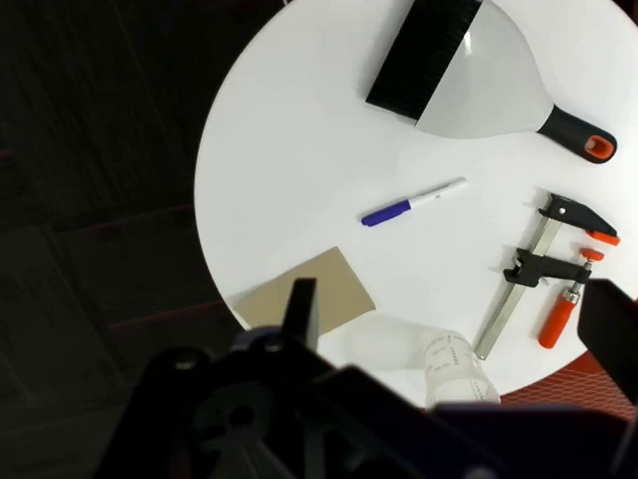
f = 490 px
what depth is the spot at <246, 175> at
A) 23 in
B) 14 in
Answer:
A) 23 in
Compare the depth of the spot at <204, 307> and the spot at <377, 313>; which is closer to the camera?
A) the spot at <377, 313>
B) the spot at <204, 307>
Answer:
A) the spot at <377, 313>
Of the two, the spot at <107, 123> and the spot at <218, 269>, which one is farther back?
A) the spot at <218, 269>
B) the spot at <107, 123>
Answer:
B) the spot at <107, 123>
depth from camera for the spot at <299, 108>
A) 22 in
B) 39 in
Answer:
A) 22 in
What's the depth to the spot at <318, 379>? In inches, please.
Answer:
4 in
